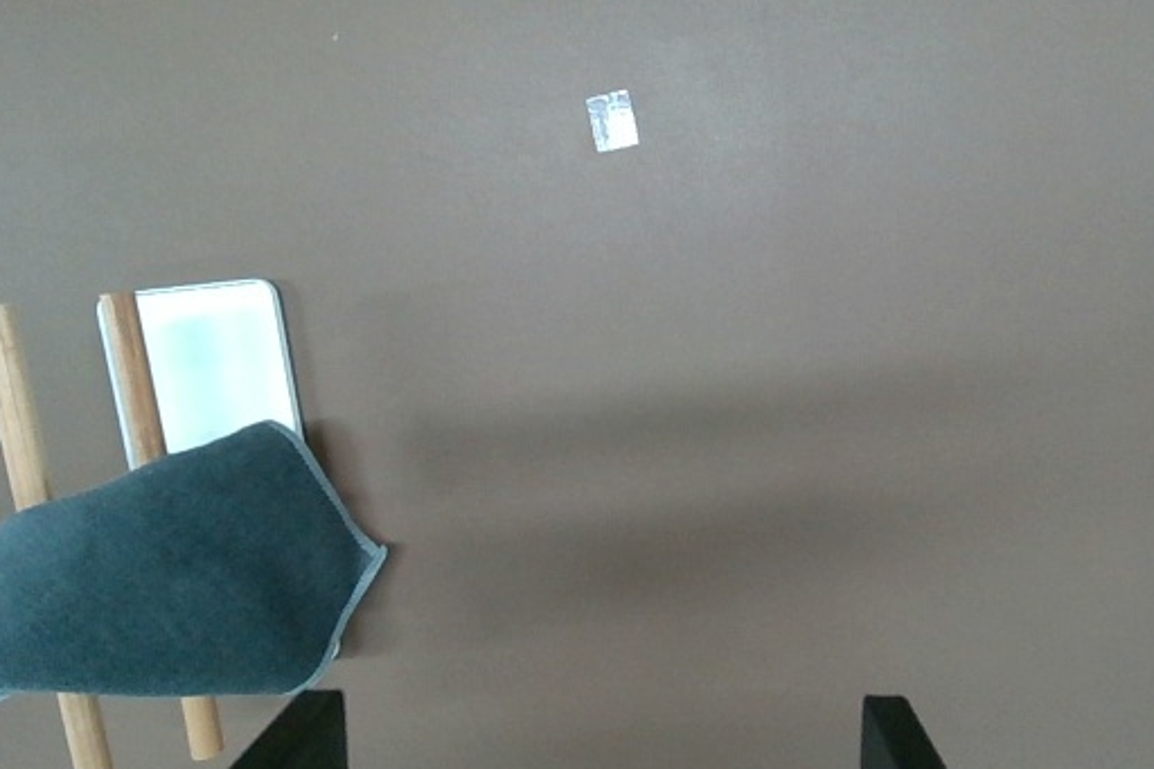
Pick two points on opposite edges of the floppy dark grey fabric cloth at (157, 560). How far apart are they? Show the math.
Real size ≈ 10.9 cm
Opposite edges: (154, 462), (162, 694)
Apparent size = √((162 − 154)² + (694 − 462)²) = 232 px
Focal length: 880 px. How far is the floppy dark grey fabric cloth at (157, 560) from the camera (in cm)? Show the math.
Distance from the camera = focal length × real size ÷ apparent size = 880 × 10.9 ÷ 232 = 41.3 cm
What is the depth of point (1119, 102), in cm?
47.6
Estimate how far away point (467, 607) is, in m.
0.536
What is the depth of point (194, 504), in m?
0.425
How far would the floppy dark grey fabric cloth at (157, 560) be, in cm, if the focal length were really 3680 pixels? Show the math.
Distance from the camera = focal length × real size ÷ apparent size = 3680 × 10.9 ÷ 232 = 172.9 cm
